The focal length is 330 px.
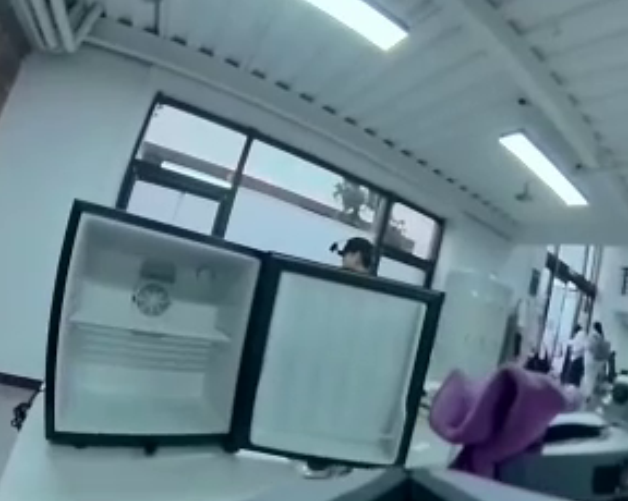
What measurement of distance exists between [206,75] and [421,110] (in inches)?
67.68

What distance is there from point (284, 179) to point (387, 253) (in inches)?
53.93

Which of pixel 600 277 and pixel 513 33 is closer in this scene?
pixel 513 33

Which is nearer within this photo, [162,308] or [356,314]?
[356,314]

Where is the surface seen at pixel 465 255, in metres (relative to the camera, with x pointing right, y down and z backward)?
(1.861, 0.024, -3.806)

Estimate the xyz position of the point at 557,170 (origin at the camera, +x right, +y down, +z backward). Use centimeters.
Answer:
(167.2, -64.3, -194.2)

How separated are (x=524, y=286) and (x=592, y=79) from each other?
10.710 feet

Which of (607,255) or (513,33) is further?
(607,255)

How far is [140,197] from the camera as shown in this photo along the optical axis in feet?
8.900

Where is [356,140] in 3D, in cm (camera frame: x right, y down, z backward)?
(37.3, -105.0, -311.3)

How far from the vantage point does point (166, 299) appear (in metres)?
0.803

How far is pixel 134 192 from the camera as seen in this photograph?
2.690m

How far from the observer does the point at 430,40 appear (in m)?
1.796

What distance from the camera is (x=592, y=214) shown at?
2.798 metres

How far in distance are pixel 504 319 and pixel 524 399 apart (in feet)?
13.363

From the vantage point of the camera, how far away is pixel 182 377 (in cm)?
80.7

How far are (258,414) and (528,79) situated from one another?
2.023 metres

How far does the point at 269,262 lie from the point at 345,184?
9.470 feet

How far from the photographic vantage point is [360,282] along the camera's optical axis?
67.5cm

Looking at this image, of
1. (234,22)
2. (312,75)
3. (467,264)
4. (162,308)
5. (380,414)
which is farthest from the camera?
(467,264)

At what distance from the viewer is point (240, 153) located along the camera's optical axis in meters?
3.037

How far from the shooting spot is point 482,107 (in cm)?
218.5

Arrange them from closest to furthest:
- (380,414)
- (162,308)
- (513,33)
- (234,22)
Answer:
(380,414) → (162,308) → (513,33) → (234,22)
